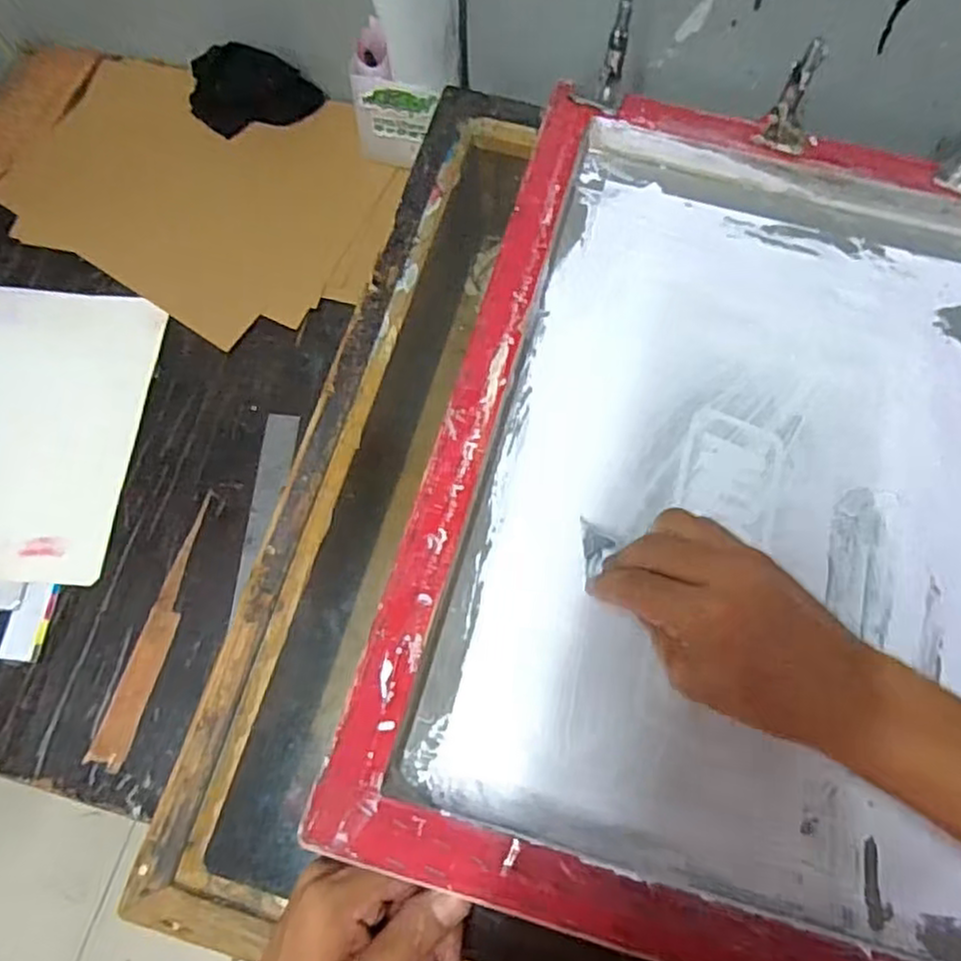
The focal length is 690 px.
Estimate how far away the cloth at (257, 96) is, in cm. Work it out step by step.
Edges: (189, 95), (326, 96)
True size ≈ 14.3 cm
Size in pixels = √((326 - 189)² + (96 - 95)²) = 137 px
Distance = focal length · true size / size in pixels = 690 · 14.3 / 137 = 72.0 cm
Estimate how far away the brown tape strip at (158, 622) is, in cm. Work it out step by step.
Edges: (210, 493), (90, 764)
True size ≈ 24.7 cm
Size in pixels = √((210 - 90)² + (764 - 493)²) = 296 px
Distance = focal length · true size / size in pixels = 690 · 24.7 / 296 = 57.6 cm
